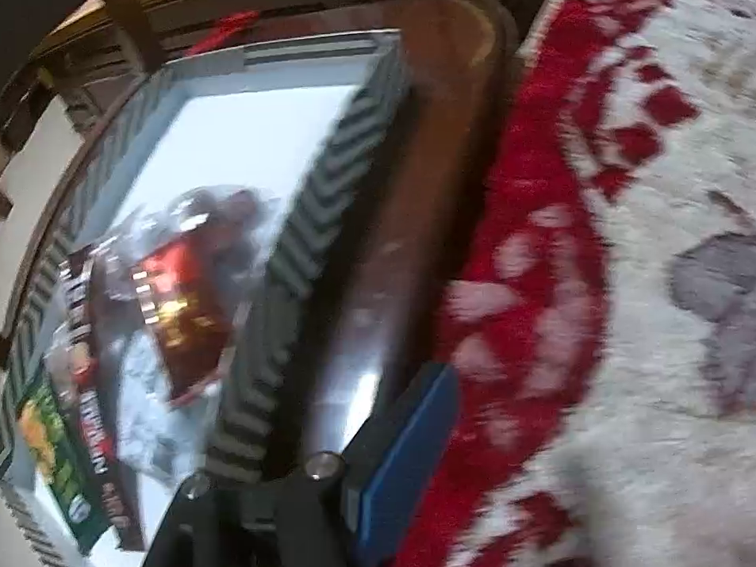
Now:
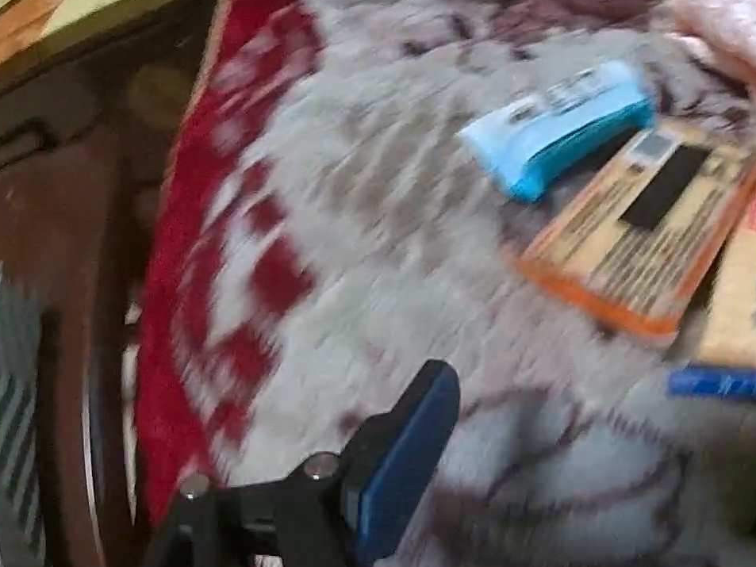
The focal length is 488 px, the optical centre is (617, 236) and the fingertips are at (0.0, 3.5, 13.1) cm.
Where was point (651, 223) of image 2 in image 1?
out of view
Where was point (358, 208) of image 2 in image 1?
[724, 86]
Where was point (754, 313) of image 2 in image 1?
out of view
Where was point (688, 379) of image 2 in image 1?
out of view
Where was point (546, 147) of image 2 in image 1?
out of view
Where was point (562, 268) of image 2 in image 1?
out of view
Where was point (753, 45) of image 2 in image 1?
out of view
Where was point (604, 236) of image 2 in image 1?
out of view
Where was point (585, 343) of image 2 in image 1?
out of view
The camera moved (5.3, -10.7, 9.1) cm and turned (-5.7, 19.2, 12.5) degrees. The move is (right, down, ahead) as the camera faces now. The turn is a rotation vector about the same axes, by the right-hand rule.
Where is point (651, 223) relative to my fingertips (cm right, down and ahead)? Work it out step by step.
Match in image 1: out of view, so can't triangulate
Estimated depth ≈ 18.1 cm
Right of the camera = (x − centre x) × depth / focal length = (651 − 617) × 18.1 / 488 = 1.3 cm
Down from the camera = (y − centre y) × depth / focal length = (223 − 236) × 18.1 / 488 = -0.5 cm
From the fingertips = (right, down, depth) − fingertips = (1.3, -0.5, 18.1) − (0.0, 3.5, 13.1) = (1.3, -4.0, 5.0) cm
Is that point where the fingertips would close? no
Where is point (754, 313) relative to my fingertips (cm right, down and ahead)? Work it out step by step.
Match in image 1: out of view, so can't triangulate
Estimated depth ≈ 17.6 cm
Right of the camera ≈ 5.1 cm
Down from the camera ≈ 2.9 cm
From the fingertips = (right, down, depth) − fingertips = (5.1, 2.9, 17.6) − (0.0, 3.5, 13.1) = (5.1, -0.6, 4.5) cm
Is that point where the fingertips would close? no
